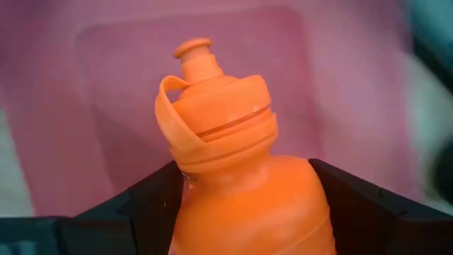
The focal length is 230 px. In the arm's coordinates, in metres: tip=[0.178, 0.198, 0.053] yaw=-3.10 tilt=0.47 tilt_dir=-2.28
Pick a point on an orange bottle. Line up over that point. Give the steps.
Orange bottle: pixel (233, 163)
Spot straight below the gripper: (249, 169)
Gap right in the picture ≈ -0.018 m
Gap up in the picture ≈ 0.008 m
Picture right, in the arm's axes = (cos(yaw), sin(yaw)) = (cos(-3.10), sin(-3.10)) = (-0.999, -0.042)
Picture up, in the arm's axes = (-sin(yaw), cos(yaw)) = (0.042, -0.999)
Move = gap right · picture right + gap up · picture up = -0.018 · (-0.999, -0.042) + 0.008 · (0.042, -0.999) = (0.018, -0.007) m
Goal = tip + move = (0.178, 0.198) + (0.018, -0.007) = (0.196, 0.191) m
Length of the move = √(0.018² + (-0.007)²) = 0.019 m
Lined up before moving (within 0.02 m)? 0.019 < 0.02, so yes
